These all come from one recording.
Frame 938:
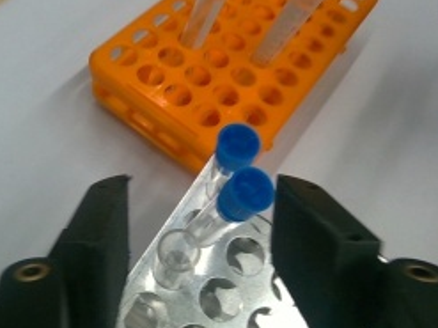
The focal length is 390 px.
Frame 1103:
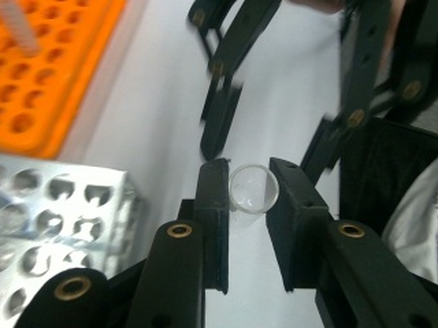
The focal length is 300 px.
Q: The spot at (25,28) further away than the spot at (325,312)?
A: Yes
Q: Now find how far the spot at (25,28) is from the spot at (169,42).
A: 5.5 in
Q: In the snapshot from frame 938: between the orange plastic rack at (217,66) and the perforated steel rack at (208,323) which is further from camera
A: The orange plastic rack
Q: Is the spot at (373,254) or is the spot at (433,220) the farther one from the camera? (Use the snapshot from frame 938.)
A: The spot at (433,220)
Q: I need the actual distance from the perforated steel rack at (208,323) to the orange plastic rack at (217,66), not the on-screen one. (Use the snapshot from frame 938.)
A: 7.0 in
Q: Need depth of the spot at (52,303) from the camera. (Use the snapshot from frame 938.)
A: 2.2 in
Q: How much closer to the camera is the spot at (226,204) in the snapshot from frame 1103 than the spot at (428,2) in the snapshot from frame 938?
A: 14.8 in
